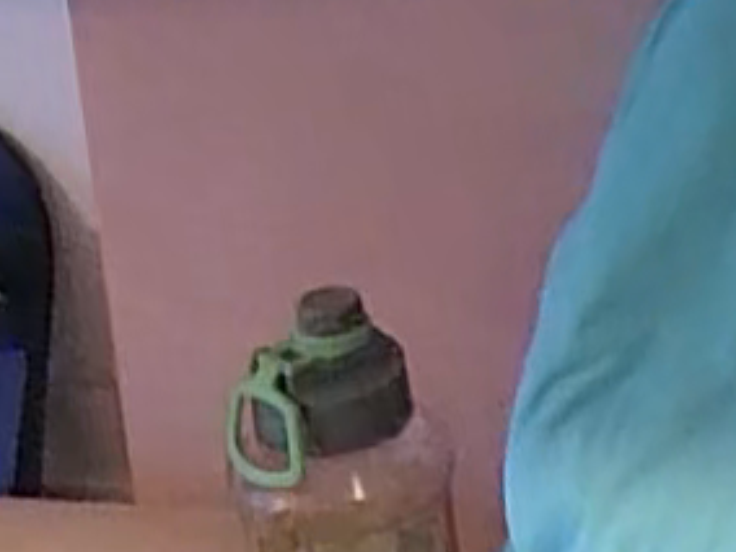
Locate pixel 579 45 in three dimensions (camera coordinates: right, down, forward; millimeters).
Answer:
(116, -126, 878)

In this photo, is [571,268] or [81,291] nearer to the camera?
[571,268]

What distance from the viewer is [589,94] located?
902mm

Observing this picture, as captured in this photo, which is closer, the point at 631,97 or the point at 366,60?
the point at 631,97

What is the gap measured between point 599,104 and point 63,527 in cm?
39.5

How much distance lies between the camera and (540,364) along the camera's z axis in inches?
29.03

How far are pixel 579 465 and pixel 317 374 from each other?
5.54 inches

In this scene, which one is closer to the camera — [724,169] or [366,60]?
[724,169]

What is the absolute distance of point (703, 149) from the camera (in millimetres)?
782

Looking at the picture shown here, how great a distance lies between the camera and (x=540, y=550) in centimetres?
69.4

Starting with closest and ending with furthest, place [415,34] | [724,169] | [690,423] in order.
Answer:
[690,423]
[724,169]
[415,34]

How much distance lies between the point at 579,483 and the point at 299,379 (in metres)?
0.152

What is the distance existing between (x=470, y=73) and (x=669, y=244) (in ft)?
0.560

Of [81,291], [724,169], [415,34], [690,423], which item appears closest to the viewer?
[690,423]

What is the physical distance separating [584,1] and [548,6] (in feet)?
0.069

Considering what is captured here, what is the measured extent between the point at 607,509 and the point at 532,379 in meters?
0.078

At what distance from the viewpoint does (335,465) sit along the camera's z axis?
769mm

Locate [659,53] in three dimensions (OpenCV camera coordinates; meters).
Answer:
(0.146, -0.112, 0.804)

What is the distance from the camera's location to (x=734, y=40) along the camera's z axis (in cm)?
78.5

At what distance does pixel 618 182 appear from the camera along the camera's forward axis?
31.19 inches

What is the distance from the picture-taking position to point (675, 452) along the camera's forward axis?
2.268 ft

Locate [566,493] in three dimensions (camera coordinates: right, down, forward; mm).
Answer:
(86, 94, 695)

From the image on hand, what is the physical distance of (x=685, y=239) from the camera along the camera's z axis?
760mm
